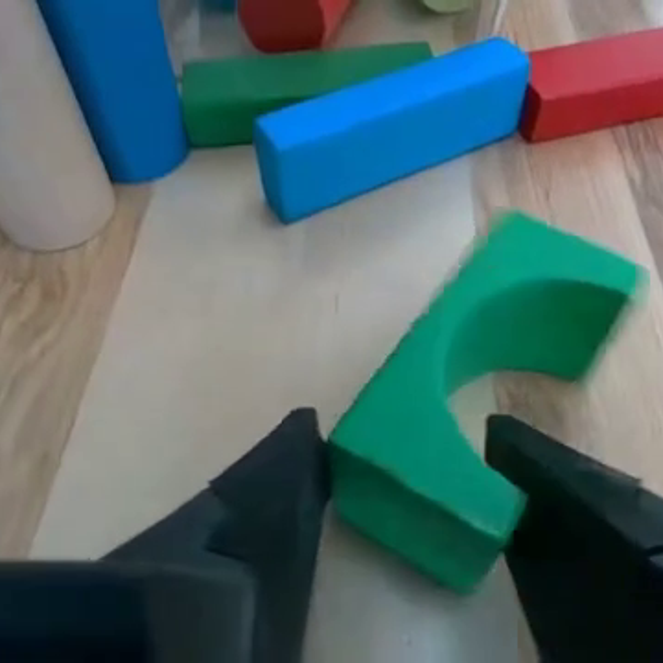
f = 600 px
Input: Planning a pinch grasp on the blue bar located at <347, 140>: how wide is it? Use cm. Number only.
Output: 2.5
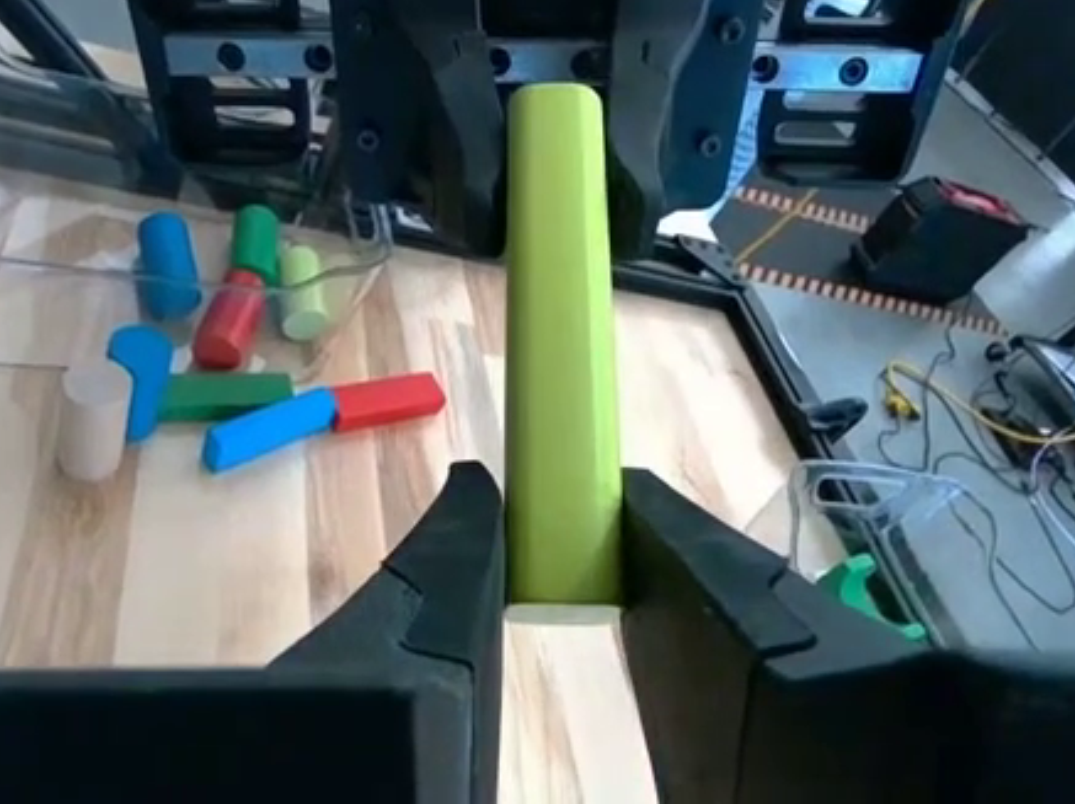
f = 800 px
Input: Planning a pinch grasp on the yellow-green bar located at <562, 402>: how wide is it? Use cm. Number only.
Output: 1.4
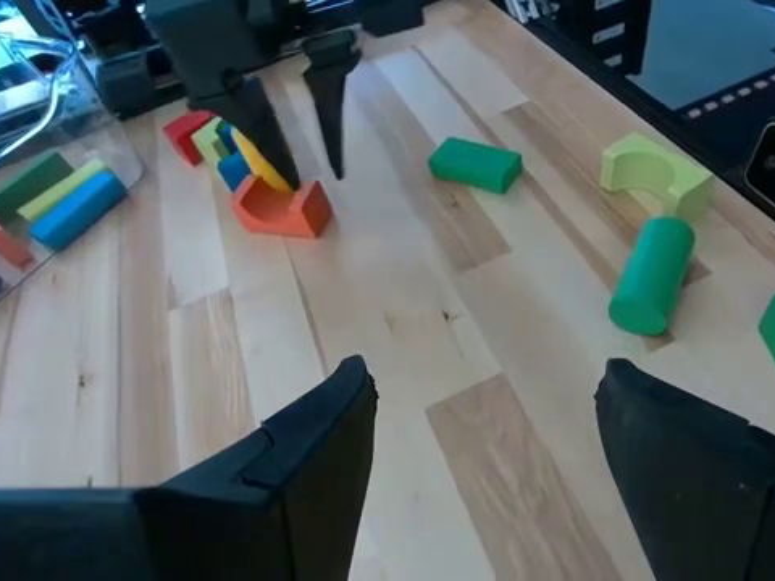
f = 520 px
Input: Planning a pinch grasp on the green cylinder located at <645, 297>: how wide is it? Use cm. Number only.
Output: 2.8
